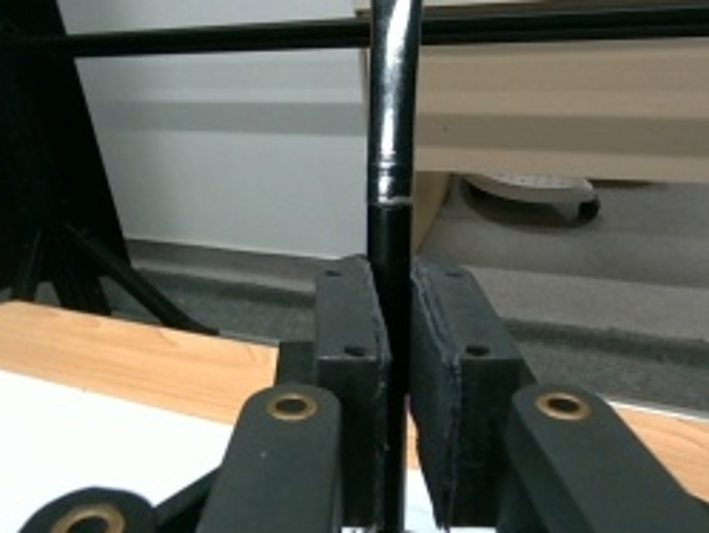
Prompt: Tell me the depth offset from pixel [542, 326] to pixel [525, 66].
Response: -0.21 meters

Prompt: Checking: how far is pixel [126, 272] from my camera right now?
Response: 1.51 meters

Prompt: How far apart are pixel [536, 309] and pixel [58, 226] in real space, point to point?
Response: 1.14 meters

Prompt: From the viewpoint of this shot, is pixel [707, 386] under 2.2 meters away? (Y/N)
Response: Y

